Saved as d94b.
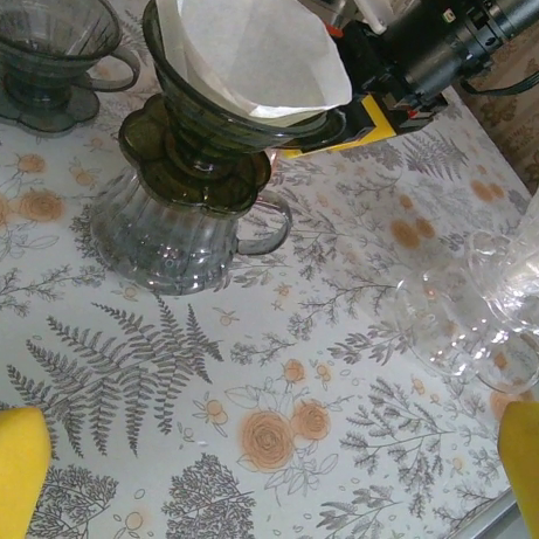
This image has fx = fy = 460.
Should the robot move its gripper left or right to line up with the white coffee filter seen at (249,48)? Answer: Left
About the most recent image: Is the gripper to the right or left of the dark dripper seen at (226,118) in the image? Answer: Right
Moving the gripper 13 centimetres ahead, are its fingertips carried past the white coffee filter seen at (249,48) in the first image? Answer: No
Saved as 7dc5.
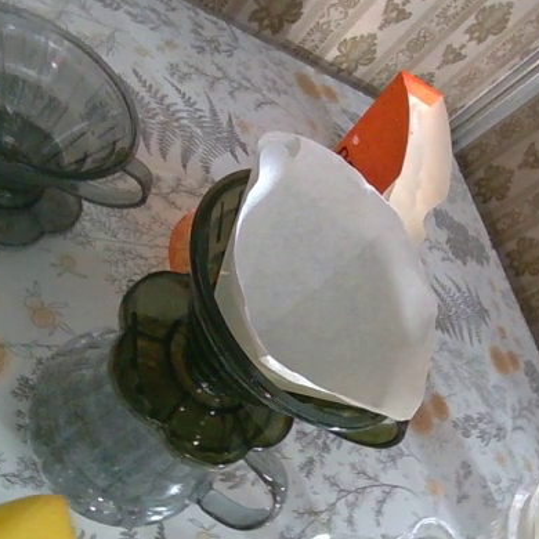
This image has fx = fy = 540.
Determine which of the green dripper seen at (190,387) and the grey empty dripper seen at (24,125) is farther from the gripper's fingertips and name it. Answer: The grey empty dripper
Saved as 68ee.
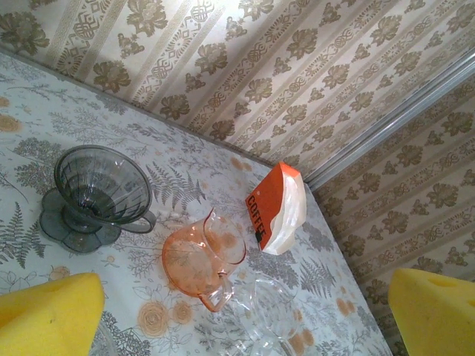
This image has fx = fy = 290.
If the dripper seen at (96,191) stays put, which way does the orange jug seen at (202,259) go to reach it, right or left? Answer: Left
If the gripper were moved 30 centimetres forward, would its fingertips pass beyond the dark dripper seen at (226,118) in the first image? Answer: Yes
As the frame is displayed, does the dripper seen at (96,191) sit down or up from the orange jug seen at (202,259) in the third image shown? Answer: Up
